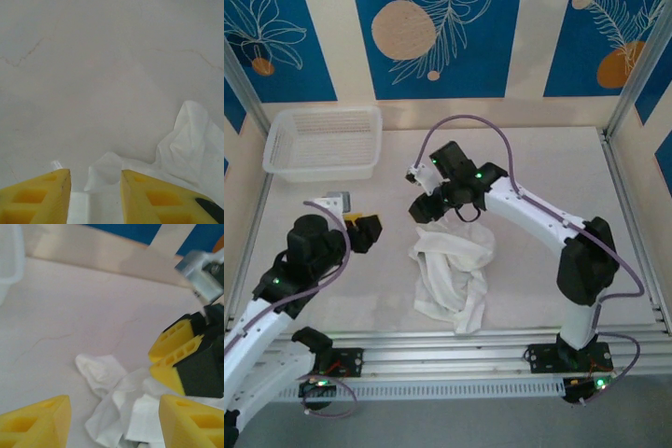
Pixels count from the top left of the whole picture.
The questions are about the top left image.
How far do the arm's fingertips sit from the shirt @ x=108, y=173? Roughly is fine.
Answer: ~5 in
